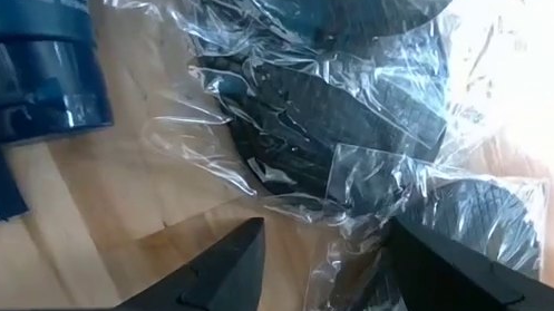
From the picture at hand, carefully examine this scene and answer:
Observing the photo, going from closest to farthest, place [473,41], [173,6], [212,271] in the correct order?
[212,271] → [173,6] → [473,41]

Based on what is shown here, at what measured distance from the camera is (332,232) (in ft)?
0.33

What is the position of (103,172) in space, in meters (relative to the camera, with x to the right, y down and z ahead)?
(-0.042, 0.004, 0.090)

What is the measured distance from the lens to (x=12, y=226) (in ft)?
0.28

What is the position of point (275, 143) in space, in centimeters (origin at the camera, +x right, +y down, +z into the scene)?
(0.0, -0.3, 9.4)

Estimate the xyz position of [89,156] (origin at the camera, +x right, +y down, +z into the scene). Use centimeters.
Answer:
(-4.5, 0.0, 8.9)

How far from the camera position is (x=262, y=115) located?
0.306 ft

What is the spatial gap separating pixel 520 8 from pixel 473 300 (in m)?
0.11

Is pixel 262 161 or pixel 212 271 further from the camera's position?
pixel 262 161

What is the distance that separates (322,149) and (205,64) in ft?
0.12

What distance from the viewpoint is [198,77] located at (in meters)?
0.09

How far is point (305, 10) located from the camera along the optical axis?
0.10m

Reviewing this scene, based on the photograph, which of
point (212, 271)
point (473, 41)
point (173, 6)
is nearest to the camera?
point (212, 271)

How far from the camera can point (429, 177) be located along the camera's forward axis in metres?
0.10

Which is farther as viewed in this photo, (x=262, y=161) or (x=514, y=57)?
(x=514, y=57)

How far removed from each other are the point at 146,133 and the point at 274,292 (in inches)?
2.21

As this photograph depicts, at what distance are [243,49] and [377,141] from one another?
0.144ft

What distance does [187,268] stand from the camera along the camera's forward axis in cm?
7.2

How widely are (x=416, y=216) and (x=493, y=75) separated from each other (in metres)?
0.06

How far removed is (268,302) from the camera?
0.10 metres

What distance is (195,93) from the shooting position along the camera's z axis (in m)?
0.09

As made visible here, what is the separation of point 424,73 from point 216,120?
62mm

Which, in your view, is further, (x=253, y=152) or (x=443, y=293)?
(x=253, y=152)
